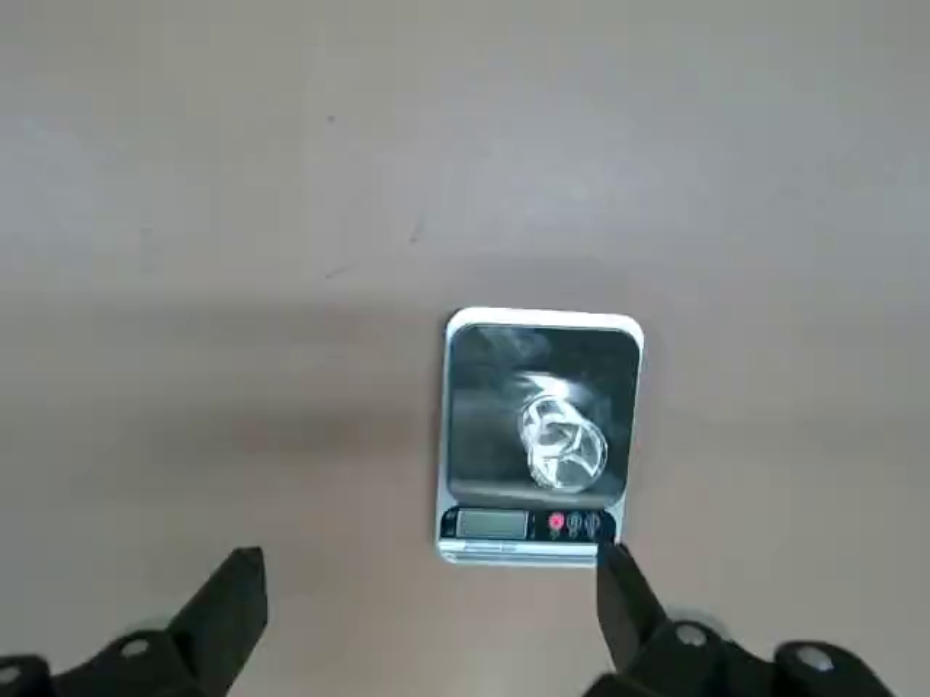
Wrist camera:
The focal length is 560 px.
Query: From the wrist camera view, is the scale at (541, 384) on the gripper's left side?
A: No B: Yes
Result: A
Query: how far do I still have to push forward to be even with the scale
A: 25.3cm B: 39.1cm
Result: A
